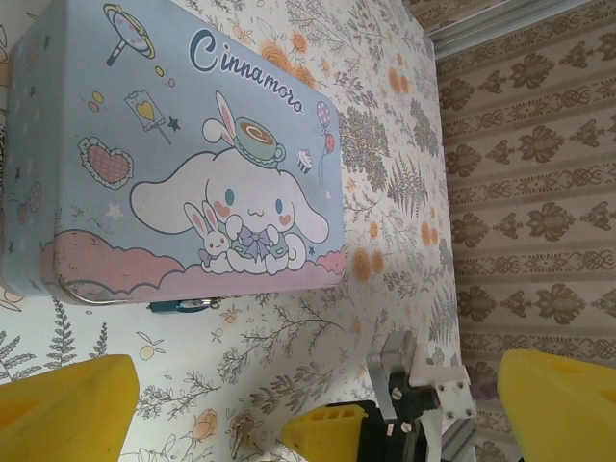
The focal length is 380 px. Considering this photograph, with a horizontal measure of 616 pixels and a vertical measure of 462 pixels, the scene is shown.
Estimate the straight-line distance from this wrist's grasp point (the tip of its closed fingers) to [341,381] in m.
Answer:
0.294

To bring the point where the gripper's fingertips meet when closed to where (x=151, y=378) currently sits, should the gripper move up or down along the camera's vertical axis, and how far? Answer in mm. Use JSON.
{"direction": "down", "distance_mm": 50}

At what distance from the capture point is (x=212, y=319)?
0.252 meters

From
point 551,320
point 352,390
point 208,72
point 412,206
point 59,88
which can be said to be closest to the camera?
point 59,88

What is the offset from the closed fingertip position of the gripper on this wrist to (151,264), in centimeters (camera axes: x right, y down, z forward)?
(-6.3, -2.2, 4.9)

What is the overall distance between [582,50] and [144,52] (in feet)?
2.515

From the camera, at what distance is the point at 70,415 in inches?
2.77

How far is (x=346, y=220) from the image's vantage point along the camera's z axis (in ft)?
1.324

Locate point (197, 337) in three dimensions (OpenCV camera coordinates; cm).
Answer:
(-7.3, 6.8, 24.2)

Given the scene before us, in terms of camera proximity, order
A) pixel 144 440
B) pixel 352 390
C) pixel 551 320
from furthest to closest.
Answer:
pixel 551 320 > pixel 352 390 > pixel 144 440

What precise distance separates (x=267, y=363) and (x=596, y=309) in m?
0.586

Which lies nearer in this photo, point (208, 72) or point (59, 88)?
point (59, 88)

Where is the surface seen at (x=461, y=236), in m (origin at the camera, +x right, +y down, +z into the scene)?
(0.295, 0.009, 0.736)

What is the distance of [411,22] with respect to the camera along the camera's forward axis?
2.139 feet

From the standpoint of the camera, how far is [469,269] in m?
0.721

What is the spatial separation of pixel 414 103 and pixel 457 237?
0.280m

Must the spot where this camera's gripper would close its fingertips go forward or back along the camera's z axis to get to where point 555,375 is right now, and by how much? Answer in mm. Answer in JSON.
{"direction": "back", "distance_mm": 19}

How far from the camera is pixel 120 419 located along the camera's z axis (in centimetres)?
8.7

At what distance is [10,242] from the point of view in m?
0.152

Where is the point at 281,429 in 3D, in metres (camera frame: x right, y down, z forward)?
(-0.023, 0.156, 0.293)

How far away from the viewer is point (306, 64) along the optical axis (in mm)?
376

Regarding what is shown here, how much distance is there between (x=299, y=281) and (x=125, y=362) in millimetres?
129

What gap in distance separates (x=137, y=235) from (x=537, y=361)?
0.431 ft

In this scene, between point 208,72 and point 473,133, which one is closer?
point 208,72

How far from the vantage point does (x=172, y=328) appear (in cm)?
22.8

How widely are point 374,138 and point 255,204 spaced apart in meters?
0.330
